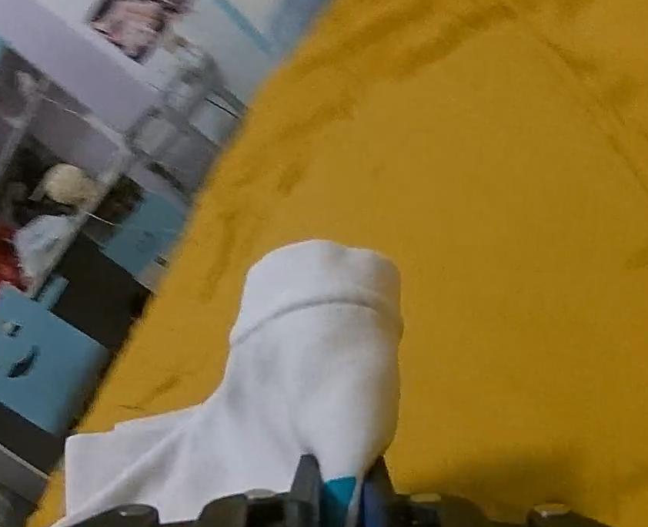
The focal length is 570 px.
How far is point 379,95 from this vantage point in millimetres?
888

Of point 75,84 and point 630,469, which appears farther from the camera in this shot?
point 75,84

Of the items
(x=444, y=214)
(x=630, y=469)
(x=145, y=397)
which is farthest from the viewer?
(x=145, y=397)

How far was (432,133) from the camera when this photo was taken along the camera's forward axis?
24.52 inches

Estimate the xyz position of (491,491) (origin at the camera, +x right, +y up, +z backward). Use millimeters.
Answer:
(82, -110, -259)

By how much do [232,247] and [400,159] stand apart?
353mm

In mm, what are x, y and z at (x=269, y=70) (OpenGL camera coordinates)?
(-191, 680, -1952)

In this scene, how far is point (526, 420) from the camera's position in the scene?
274 mm

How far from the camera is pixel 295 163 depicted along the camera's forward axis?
0.94 metres

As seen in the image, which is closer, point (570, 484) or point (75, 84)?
point (570, 484)

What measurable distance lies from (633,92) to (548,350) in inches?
8.85

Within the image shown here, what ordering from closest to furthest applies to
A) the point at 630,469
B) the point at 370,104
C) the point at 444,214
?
the point at 630,469, the point at 444,214, the point at 370,104

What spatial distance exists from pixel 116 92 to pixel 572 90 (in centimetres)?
194.4

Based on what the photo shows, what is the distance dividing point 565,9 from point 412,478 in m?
0.54

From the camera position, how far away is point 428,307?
16.09 inches

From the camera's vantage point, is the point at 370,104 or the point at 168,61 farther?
the point at 168,61

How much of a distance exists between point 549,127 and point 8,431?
2.13 m

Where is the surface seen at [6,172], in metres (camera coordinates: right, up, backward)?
(-1.528, 0.476, -2.481)

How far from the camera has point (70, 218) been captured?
2214mm

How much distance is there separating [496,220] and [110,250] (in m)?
1.99

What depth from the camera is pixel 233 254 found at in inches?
34.29

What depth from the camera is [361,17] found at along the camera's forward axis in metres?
1.11

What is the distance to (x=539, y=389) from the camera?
28.1cm
